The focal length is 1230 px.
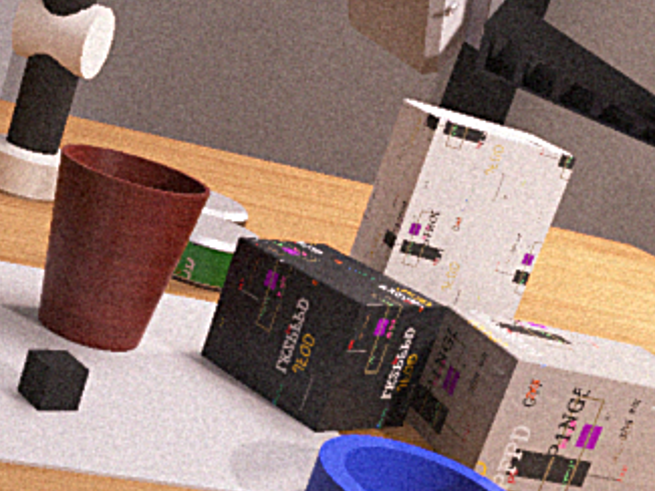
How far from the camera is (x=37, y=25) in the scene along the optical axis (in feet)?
2.874

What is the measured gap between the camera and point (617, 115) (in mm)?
377

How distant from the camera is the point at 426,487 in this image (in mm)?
580

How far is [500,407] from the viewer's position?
0.630m

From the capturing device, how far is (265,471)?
55.9cm

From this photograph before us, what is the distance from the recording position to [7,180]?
34.99 inches

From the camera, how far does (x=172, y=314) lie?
74.0cm

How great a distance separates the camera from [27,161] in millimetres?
886

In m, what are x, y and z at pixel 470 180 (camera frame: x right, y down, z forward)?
(0.077, -0.036, 0.699)

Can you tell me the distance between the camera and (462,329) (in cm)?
67.2
